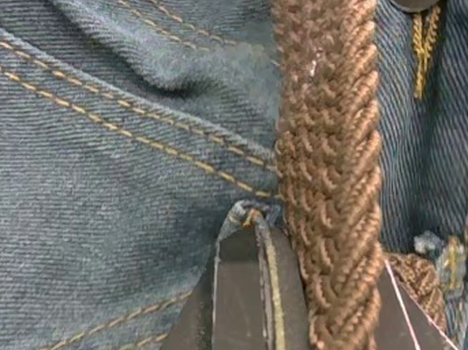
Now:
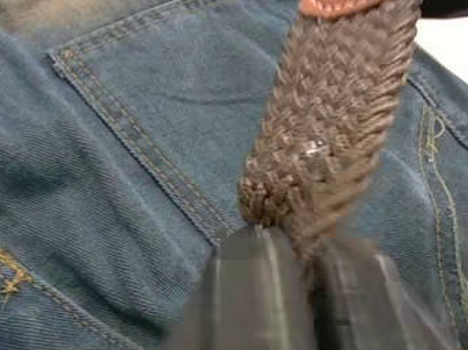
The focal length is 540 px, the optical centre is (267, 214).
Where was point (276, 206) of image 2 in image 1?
moved
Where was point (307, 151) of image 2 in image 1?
moved
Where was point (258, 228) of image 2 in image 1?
on the gripper
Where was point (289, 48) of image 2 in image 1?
moved
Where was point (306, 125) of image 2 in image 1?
moved
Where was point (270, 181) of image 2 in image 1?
moved
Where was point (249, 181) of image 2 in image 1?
moved
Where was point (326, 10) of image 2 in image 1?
moved
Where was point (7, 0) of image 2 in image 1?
out of view
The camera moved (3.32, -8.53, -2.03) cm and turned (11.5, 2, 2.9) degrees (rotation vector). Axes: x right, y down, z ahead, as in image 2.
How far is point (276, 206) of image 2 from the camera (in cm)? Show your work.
Match in image 1: it moved, so can't triangulate
Depth by eye ≈ 9.2 cm
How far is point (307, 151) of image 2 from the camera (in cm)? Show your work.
Match in image 1: it moved, so can't triangulate
Depth by eye ≈ 9.5 cm
